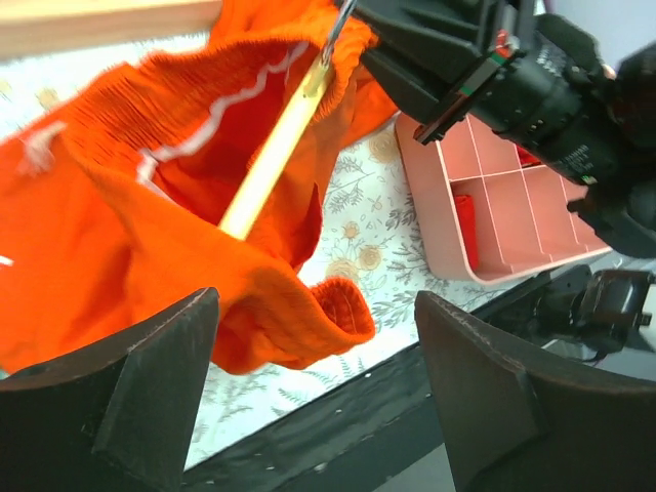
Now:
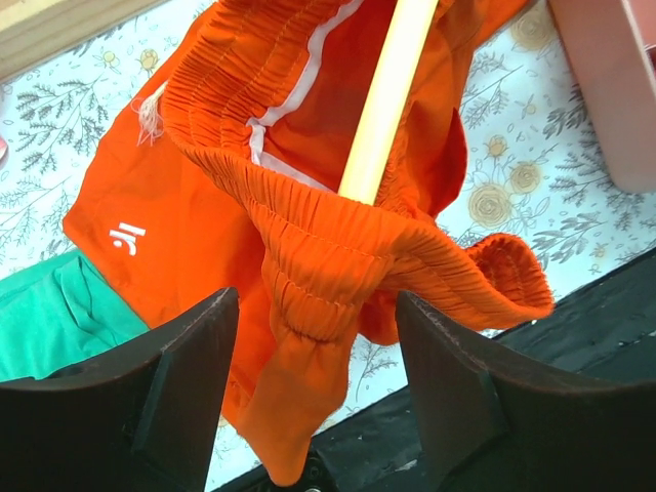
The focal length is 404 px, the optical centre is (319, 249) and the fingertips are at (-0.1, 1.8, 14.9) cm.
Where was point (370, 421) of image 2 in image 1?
[222, 465]
